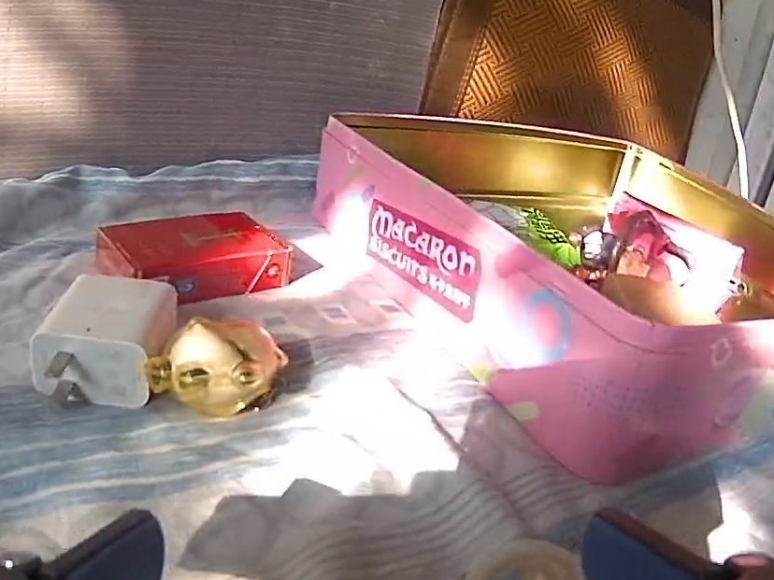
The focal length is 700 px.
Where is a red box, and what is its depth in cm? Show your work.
Location: (207, 255)
Edge pixels: (97, 270), (289, 246)
Size in pixels = sqrt((289 - 97)^2 + (270 - 246)^2) = 193 px
Actual size ≈ 9.9 cm
Distance = focal length * actual size / size in pixels = 700 * 9.9 / 193 = 35.9 cm
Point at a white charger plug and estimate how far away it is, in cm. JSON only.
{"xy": [93, 347], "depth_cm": 23.8}
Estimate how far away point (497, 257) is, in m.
0.294
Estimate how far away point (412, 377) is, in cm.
30.2
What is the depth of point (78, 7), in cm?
35.2
